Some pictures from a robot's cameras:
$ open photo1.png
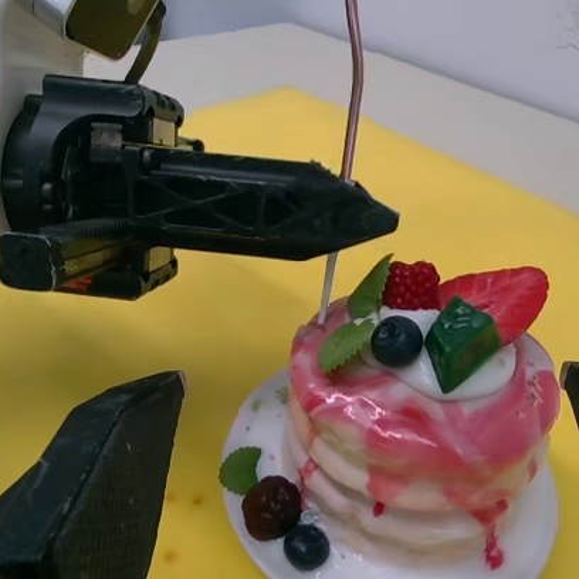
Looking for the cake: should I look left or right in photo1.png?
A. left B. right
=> B
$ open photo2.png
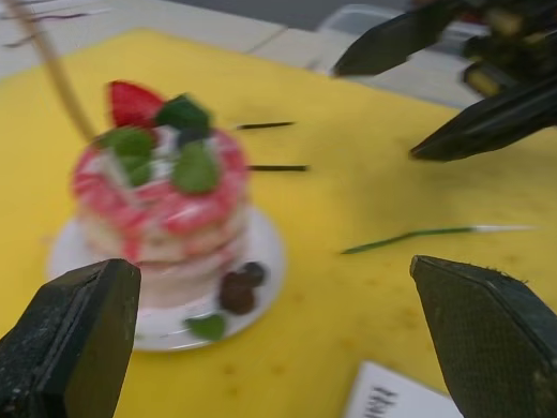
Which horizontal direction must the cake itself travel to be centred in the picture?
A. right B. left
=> A
